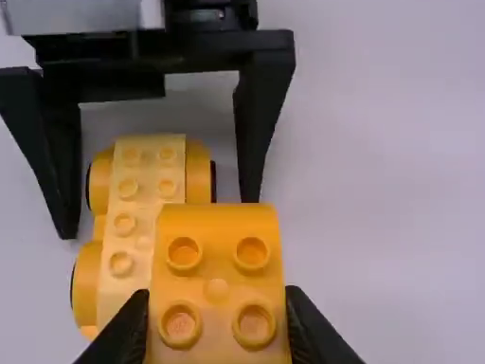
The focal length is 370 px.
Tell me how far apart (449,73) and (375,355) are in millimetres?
204

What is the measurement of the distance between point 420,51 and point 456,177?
109mm

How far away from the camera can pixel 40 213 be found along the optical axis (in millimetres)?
184

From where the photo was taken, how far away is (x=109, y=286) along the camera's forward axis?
0.436 feet

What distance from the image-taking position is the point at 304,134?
227 millimetres

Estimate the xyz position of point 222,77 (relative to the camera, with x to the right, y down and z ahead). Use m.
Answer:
(-0.014, -0.069, 0.244)

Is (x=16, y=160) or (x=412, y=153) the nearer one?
(x=16, y=160)

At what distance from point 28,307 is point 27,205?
5.3 cm

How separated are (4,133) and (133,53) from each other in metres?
0.112

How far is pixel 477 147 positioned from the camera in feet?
0.778

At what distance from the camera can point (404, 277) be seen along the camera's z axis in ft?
0.619

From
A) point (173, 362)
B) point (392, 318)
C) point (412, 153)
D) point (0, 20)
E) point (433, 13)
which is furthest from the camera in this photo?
point (433, 13)

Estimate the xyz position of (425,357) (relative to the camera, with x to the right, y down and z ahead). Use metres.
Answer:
(0.081, 0.078, 0.171)

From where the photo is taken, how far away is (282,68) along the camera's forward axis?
0.157 meters

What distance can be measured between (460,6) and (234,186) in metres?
0.262

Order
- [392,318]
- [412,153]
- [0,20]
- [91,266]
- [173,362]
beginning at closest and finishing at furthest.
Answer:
[173,362], [91,266], [392,318], [412,153], [0,20]

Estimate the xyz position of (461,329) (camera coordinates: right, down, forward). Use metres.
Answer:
(0.101, 0.068, 0.179)

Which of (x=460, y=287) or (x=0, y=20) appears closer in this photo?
(x=460, y=287)

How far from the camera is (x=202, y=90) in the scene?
0.237 metres

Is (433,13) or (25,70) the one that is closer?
(25,70)

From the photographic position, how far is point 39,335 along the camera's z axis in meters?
0.157

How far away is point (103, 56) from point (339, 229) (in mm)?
142

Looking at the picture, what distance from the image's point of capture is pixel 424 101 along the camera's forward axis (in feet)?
0.828
